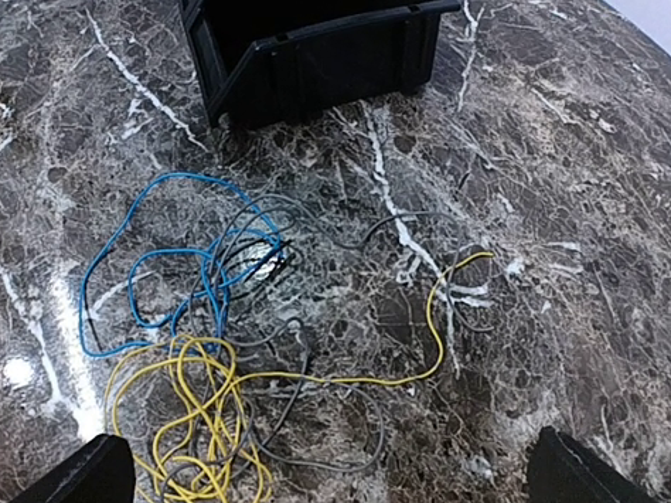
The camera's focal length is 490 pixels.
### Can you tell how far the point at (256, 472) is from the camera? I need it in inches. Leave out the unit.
8.9

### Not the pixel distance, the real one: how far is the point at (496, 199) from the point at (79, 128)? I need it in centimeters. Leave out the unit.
31.7

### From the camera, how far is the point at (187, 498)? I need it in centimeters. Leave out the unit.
21.9

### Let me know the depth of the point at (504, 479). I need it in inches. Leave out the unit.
8.8

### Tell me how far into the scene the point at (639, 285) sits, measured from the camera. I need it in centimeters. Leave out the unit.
27.4

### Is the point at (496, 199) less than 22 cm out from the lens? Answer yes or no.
no

